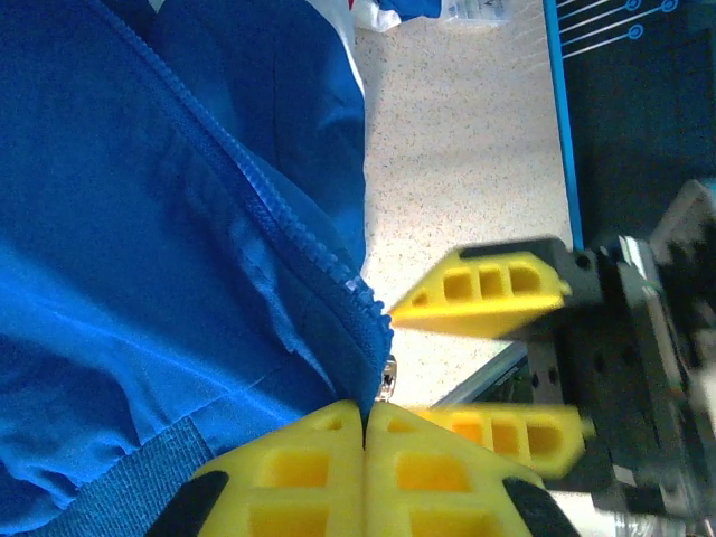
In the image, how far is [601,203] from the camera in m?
0.667

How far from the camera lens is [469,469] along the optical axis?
66mm

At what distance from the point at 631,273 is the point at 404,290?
0.768 feet

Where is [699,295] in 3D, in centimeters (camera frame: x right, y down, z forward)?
(9.7, 0.8, 12.2)

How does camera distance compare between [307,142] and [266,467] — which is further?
[307,142]

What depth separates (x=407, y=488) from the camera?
6.9 cm

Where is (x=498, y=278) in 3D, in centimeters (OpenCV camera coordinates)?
(5.1, 0.4, 15.8)

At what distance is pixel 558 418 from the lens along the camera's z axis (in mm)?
137

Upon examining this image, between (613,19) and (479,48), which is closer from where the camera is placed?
(479,48)

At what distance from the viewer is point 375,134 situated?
1.169ft

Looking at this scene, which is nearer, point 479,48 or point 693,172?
point 479,48

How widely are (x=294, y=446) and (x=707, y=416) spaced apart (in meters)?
0.139

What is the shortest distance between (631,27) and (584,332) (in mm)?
621

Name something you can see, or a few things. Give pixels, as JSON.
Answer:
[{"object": "jacket", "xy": [169, 224]}, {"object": "teeth", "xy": [273, 195]}]

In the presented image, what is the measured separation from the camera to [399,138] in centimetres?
37.8

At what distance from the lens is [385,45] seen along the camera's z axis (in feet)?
1.205

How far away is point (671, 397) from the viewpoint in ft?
0.440

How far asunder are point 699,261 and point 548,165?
51.8 cm
